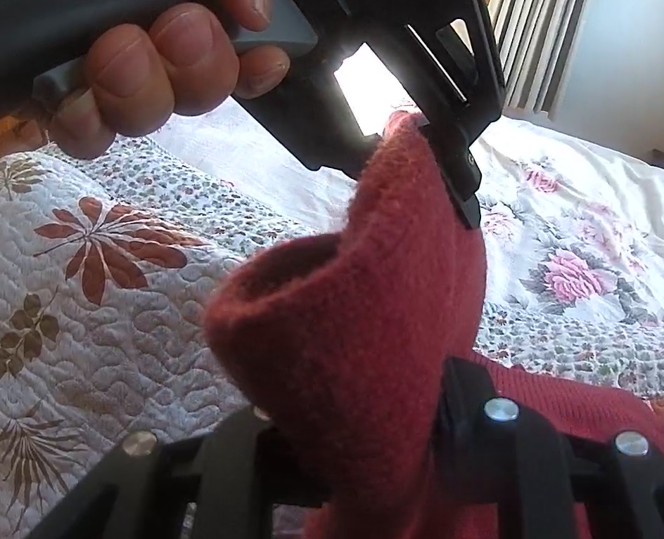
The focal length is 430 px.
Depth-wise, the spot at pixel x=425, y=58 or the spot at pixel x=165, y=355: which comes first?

The spot at pixel x=425, y=58.

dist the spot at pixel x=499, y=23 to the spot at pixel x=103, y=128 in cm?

Around 167.2 centimeters.

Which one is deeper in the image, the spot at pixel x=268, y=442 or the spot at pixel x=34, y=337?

The spot at pixel x=34, y=337.

